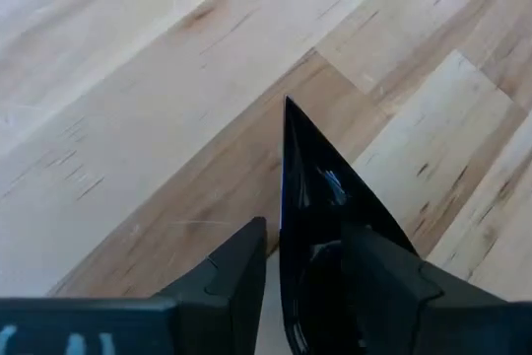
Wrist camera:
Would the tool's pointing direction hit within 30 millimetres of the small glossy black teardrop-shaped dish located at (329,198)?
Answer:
yes
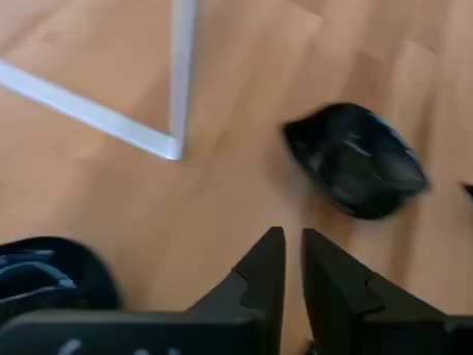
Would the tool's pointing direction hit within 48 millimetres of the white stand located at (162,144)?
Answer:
no
